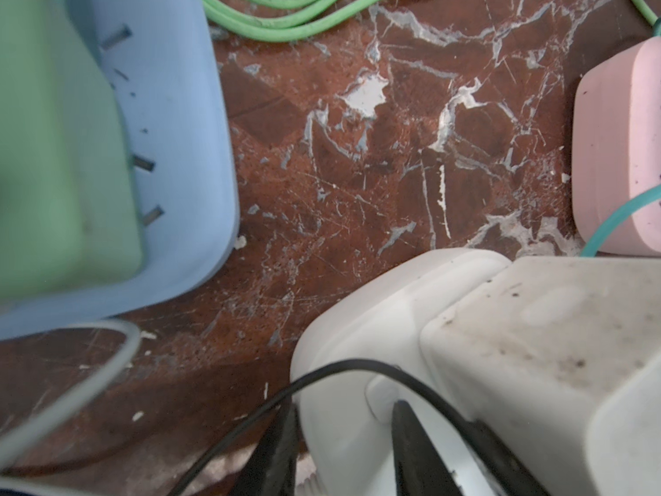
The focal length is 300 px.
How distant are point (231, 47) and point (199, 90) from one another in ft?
0.14

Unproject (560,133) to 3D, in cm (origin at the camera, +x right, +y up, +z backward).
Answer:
(12.5, 5.8, -15.4)

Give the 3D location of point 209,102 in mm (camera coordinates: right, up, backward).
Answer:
(-33, 37, -83)

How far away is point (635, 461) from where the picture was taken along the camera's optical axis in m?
0.04

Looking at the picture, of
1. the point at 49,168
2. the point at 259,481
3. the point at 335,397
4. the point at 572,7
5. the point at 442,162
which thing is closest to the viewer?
the point at 49,168

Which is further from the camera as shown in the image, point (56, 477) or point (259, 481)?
point (56, 477)

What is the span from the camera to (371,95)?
12.7 centimetres

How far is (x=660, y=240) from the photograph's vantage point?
131 millimetres

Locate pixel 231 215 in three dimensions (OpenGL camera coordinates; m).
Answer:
(-0.027, 0.008, -0.084)

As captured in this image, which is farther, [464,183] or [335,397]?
[464,183]

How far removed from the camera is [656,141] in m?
0.13

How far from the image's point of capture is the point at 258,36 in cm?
11.0

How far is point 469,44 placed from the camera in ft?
0.46

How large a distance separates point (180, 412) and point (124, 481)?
0.03 metres

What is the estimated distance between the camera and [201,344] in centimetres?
11.0

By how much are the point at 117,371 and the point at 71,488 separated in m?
0.04

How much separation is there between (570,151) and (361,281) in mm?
138

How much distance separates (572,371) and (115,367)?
12.8 cm

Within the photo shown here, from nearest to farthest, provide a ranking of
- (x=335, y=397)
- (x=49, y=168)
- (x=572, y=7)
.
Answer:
(x=49, y=168)
(x=335, y=397)
(x=572, y=7)

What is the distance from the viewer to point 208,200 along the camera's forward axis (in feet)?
0.27

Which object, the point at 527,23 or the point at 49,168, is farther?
the point at 527,23

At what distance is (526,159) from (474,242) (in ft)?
0.17

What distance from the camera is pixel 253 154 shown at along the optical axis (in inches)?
4.51
